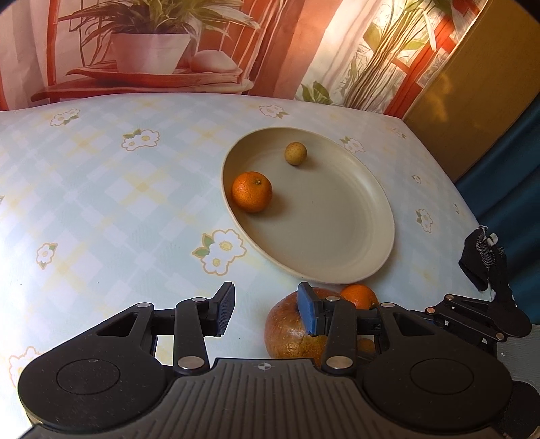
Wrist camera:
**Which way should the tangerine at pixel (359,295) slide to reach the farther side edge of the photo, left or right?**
left

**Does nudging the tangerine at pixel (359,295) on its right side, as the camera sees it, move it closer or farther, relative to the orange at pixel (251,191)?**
closer

